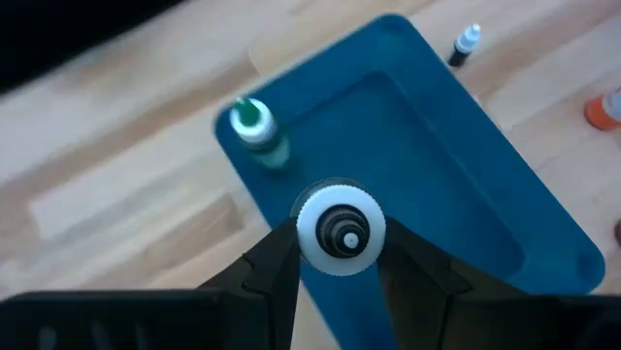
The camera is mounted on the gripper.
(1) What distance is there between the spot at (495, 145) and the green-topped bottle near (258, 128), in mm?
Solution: approx. 183 mm
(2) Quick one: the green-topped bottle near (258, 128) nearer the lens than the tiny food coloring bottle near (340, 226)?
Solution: no
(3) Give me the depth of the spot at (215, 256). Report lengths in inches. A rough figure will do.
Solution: approx. 12 in
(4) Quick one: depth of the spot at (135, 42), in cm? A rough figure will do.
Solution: approx. 35 cm
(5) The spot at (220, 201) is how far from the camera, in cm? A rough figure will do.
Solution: approx. 31 cm
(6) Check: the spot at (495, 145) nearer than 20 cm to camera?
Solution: no
